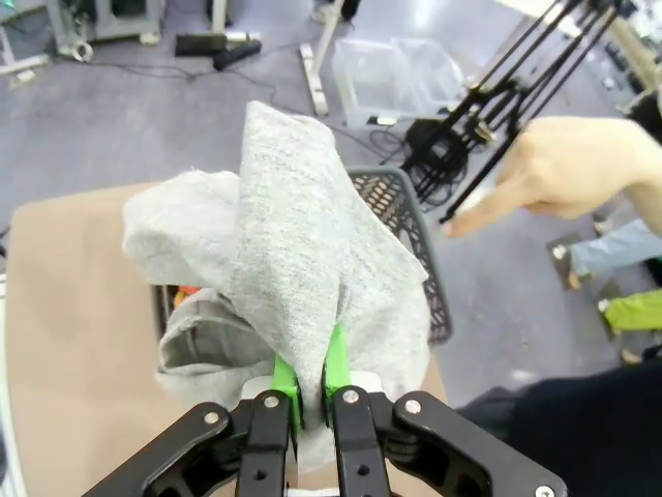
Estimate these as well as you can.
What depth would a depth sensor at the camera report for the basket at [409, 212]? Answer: 447mm, roughly.
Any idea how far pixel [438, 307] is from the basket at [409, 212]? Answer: The distance is about 118mm.
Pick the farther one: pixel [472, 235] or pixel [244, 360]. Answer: pixel [472, 235]
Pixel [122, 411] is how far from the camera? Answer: The camera is 383mm from pixel [122, 411].
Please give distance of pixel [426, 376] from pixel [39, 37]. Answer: Roughly 2631mm.
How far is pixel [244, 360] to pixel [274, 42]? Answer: Estimated: 2180mm.
